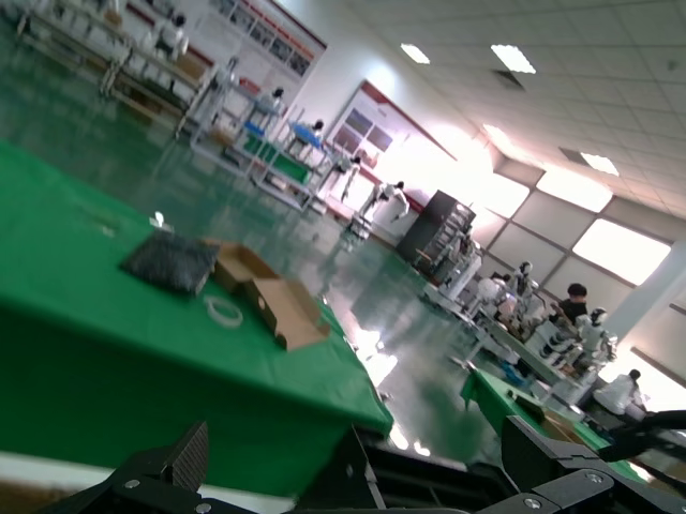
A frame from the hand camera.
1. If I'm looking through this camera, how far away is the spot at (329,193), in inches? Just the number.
327
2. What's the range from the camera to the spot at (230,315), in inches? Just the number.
39
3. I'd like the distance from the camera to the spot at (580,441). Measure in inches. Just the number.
71
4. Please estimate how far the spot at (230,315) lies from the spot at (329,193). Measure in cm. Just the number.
745
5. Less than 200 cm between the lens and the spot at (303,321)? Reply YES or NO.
YES
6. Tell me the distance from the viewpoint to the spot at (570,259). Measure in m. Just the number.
7.85
